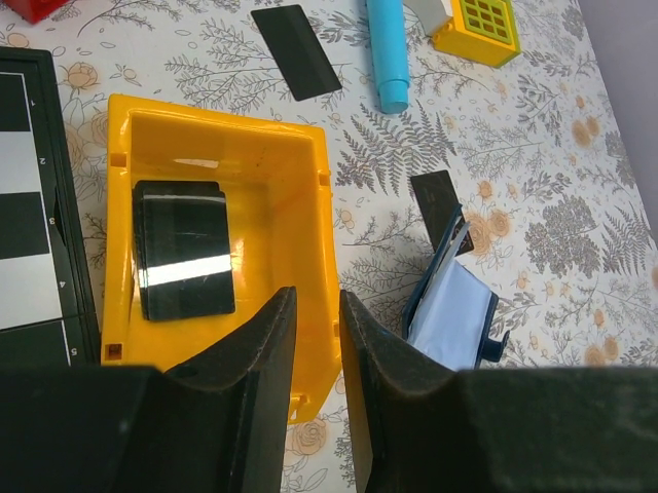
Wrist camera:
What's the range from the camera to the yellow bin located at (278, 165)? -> I'd estimate 27.0 cm.
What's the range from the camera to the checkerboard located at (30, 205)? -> I'd estimate 21.6 cm.
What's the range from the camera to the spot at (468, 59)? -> I'd estimate 45.9 cm.
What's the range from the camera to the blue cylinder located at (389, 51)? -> I'd estimate 36.3 cm.
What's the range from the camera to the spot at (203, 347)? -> I'd estimate 26.3 cm.
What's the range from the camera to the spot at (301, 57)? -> I'd estimate 34.9 cm.
